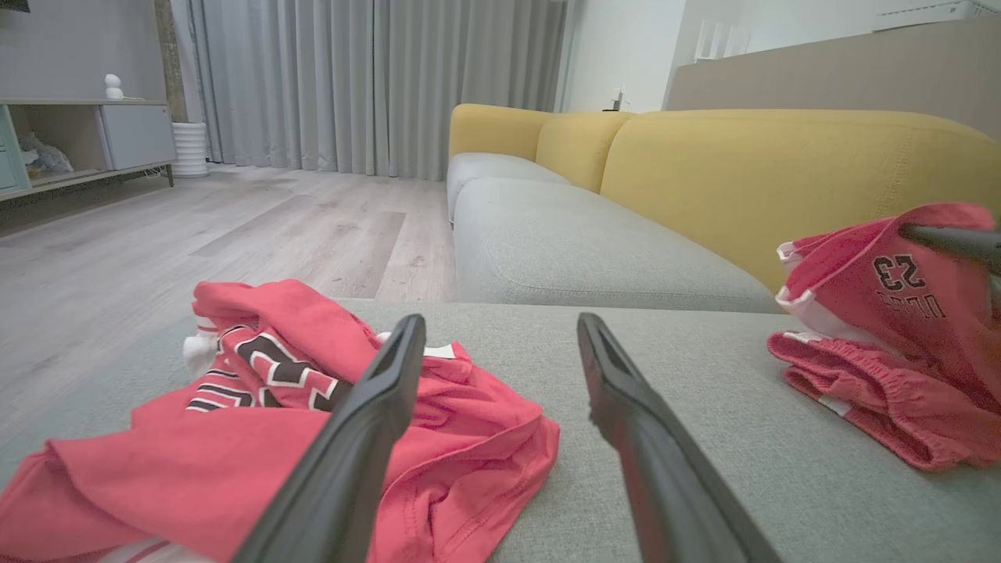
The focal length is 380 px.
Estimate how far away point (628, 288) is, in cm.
64.0
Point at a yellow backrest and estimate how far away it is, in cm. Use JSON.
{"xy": [752, 178], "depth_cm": 84.3}
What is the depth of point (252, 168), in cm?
315.2
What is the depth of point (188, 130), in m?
2.480
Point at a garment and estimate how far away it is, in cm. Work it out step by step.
Position in the image: (895, 360)
Edges: (884, 219), (884, 443)
Apparent size = 443 - 219 = 224 px
Physical size ≈ 16.7 cm
Depth = focal length · physical size / apparent size = 380 · 16.7 / 224 = 28.3 cm
